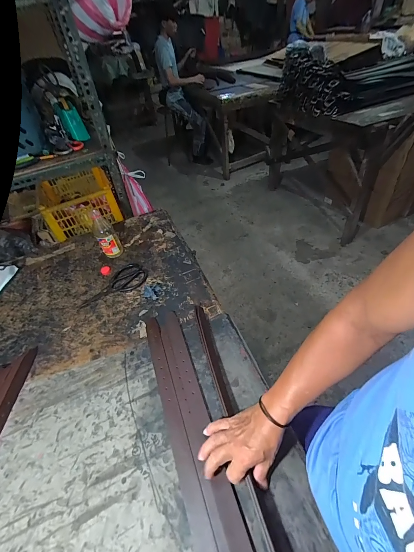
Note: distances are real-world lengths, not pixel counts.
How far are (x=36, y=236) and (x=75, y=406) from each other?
91.8 cm

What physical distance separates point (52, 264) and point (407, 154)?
230.3cm

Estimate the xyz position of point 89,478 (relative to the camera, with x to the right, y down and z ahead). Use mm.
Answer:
(-218, 375, 465)

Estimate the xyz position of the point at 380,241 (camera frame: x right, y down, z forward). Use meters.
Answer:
(1.404, -0.281, 2.034)

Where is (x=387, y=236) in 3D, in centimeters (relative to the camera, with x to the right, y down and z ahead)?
(147.2, -32.2, 205.7)

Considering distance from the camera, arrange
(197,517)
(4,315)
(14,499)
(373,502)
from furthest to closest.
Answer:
(4,315)
(14,499)
(197,517)
(373,502)

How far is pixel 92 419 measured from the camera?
1.755 ft

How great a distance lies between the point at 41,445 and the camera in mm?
512

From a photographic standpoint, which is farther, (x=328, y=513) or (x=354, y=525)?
(x=328, y=513)

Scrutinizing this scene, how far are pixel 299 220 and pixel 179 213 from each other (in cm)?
114.8

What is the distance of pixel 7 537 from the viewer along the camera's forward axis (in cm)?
42.3

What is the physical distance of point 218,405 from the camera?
52.6cm

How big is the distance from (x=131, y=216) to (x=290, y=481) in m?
0.976

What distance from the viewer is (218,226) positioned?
2.255m

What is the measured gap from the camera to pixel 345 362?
0.366 m

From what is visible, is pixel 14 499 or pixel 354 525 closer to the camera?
pixel 354 525

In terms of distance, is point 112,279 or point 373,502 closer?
point 373,502

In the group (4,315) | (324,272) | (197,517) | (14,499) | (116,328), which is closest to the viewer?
(197,517)

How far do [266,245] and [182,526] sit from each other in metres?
1.905

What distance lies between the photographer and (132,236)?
949 mm

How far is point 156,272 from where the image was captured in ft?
2.672

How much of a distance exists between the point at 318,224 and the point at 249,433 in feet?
6.977

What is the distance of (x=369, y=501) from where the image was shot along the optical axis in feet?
0.778
